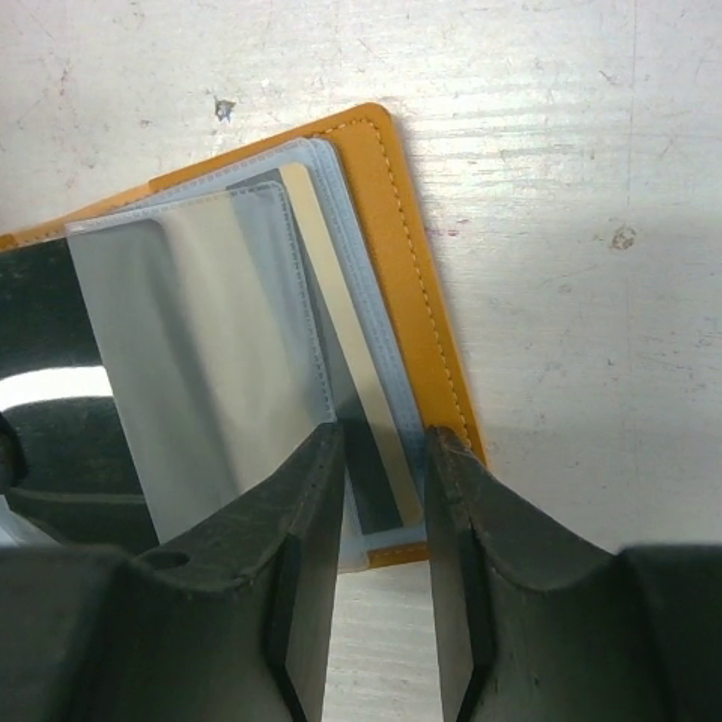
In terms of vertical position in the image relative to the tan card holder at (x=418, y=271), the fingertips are further down.
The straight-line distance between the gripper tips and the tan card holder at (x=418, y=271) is 39 millimetres.
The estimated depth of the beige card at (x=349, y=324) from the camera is 147 millimetres.
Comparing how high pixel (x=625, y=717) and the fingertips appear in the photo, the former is lower.
